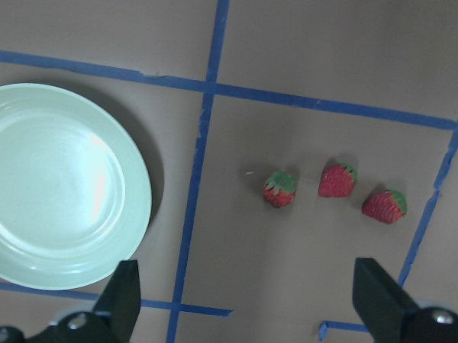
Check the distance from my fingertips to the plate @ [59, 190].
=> Approximately 9.6 inches
